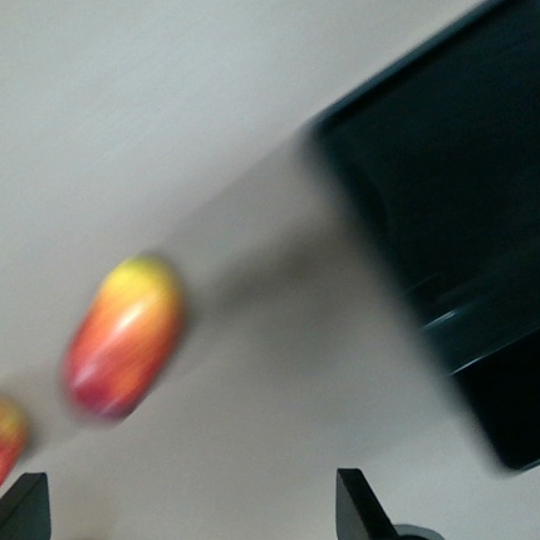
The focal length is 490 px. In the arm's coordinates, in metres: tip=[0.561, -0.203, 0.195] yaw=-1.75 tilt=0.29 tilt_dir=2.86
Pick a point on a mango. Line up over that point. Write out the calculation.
Mango: at (124, 334)
Where the gripper would land: (219, 282)
Error right in the image ≈ -0.058 m
Error up in the image ≈ -0.016 m
Image right, in the arm's axes = (cos(yaw), sin(yaw)) = (cos(-1.75), sin(-1.75)) = (-0.178, -0.984)
Image up, in the arm's axes = (-sin(yaw), cos(yaw)) = (0.984, -0.178)
Move = error right × image right + error up × image up = -0.058 × (-0.178, -0.984) + (-0.016) × (0.984, -0.178) = (-0.005, 0.060) m
Goal = tip + move = (0.561, -0.203) + (-0.005, 0.060) = (0.556, -0.143) m
Length of the move = √((-0.005)² + 0.060²) = 0.060 m
Lined up before the move (within 0.02 m)? 0.060 ≥ 0.02, so no
